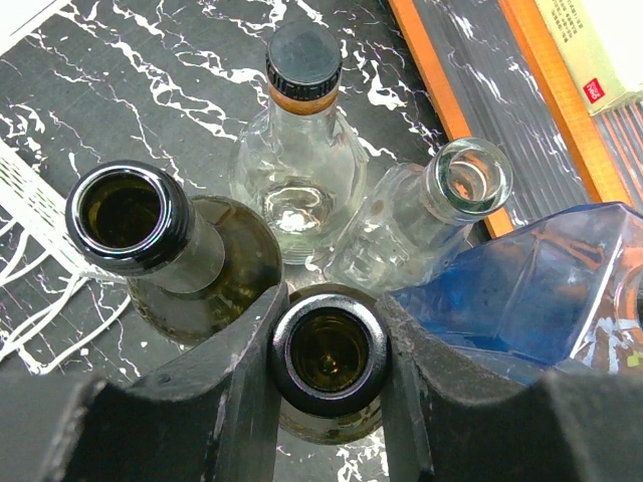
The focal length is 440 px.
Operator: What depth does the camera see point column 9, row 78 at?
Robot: 41.2 cm
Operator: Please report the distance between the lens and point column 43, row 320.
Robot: 37.2 cm
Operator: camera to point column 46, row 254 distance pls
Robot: 37.7 cm
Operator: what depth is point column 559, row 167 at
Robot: 43.0 cm
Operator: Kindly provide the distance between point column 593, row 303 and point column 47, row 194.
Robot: 39.2 cm
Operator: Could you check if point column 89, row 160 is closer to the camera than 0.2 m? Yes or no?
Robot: no
